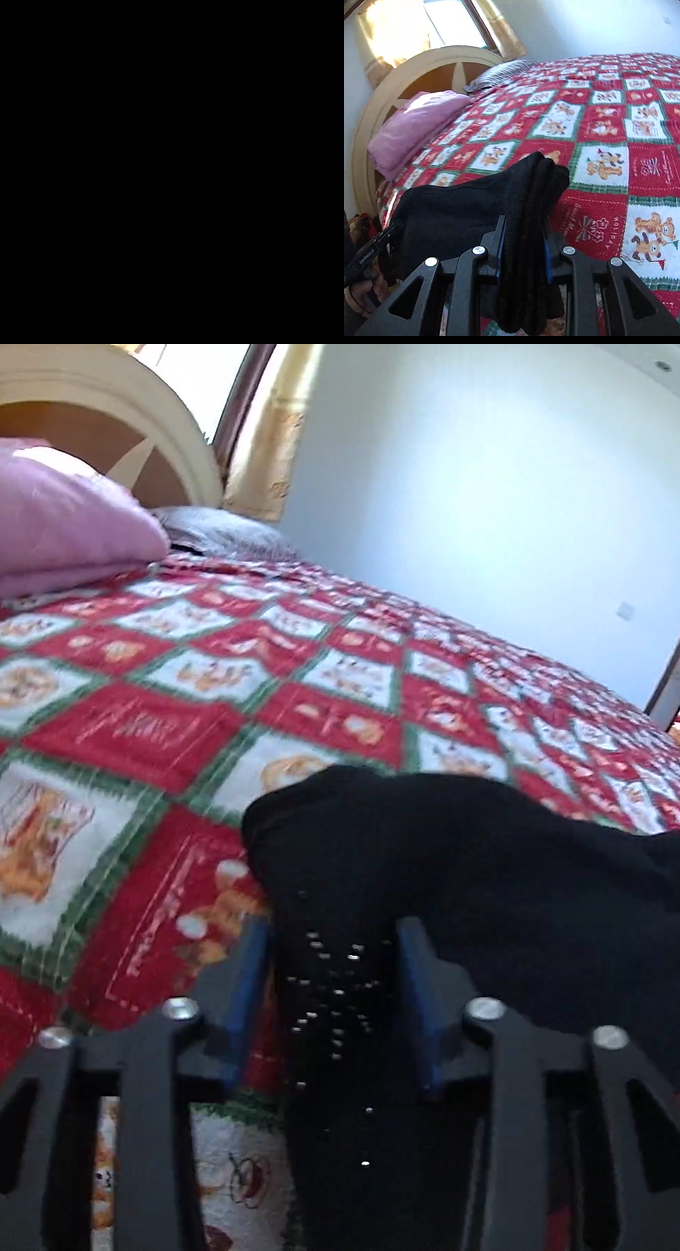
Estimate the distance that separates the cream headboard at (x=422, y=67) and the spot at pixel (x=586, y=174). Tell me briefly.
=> 1.269 m
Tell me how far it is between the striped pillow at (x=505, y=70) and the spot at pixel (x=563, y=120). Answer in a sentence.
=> I get 1.027 m.
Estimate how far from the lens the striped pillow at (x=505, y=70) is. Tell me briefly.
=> 1.064 m, roughly.
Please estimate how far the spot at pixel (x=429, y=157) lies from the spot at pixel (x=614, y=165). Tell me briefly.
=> About 0.504 m apart.
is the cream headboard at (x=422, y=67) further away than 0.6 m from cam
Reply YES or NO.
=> YES.
